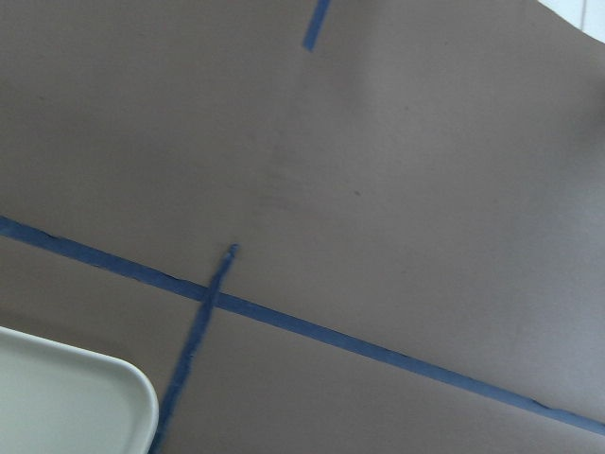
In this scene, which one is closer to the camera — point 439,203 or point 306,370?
point 306,370

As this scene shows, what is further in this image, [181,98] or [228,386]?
[181,98]

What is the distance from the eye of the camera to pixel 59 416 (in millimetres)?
242

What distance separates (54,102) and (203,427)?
22.2cm

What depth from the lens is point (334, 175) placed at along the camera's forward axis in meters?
0.336

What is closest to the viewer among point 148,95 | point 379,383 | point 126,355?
point 126,355

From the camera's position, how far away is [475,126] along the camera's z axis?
0.399m

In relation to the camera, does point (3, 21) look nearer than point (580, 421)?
Yes

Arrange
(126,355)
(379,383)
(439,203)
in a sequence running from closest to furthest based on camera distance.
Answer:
(126,355)
(379,383)
(439,203)

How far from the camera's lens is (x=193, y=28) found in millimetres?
316

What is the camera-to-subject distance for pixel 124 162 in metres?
0.282

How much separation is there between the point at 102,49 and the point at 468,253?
31.5 centimetres

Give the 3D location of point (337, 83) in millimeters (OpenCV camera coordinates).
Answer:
(27, -117, 353)

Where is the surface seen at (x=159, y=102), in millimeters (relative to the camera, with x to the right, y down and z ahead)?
(-97, -86, 297)

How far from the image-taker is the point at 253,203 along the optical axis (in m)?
0.309

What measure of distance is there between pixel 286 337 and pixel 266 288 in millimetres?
36

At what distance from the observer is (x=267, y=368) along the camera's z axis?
0.956 ft

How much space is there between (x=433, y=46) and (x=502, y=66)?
81mm

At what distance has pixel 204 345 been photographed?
279mm

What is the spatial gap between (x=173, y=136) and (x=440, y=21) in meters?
0.275

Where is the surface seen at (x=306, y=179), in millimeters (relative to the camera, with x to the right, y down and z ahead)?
(3, -37, 327)

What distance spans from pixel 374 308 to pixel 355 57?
0.205 metres

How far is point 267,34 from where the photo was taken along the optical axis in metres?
0.337
